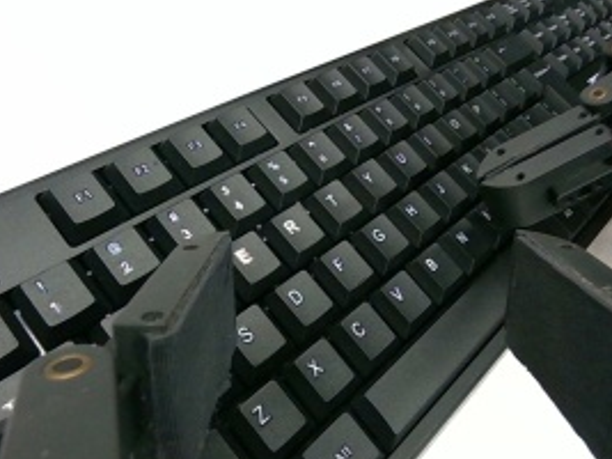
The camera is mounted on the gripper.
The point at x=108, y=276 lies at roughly 0.13 m from the camera.
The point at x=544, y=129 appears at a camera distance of 0.17 m.
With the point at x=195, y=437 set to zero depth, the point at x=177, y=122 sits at 0.09 m.
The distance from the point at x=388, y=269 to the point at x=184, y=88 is 0.11 m.
